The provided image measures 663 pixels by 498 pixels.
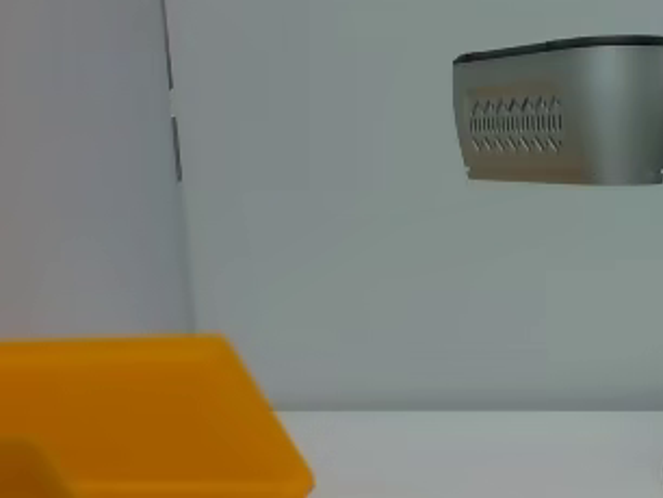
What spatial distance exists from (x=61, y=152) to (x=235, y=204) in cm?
15.3

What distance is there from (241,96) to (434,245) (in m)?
0.162

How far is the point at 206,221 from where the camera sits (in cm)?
89.7

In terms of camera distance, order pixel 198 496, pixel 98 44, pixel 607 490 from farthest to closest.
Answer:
1. pixel 98 44
2. pixel 607 490
3. pixel 198 496

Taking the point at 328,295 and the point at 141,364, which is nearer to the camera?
the point at 141,364

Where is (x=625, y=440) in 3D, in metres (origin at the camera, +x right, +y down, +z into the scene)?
(0.167, 0.109, 0.754)

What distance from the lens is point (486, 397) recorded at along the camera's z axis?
33.72 inches

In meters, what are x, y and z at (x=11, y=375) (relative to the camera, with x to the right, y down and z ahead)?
(-0.134, 0.053, 0.570)

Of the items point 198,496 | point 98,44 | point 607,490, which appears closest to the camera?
point 198,496

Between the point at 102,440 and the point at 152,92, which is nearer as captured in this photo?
the point at 102,440

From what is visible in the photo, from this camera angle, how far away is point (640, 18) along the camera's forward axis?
78.5cm

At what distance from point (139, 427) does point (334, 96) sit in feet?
1.163

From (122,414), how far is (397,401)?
0.347 m

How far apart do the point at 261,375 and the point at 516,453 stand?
0.713ft

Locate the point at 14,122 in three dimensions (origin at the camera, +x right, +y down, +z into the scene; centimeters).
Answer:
(-17.2, -6.9, 72.5)

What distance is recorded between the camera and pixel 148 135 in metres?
0.865

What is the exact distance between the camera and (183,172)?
0.896 m

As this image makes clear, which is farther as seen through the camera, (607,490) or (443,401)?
(443,401)

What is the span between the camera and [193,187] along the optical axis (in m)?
0.895

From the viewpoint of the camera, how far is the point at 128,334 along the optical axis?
83.9 centimetres

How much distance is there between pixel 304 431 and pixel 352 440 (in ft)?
0.145

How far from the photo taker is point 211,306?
2.974 feet

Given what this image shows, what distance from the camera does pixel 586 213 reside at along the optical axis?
0.816m
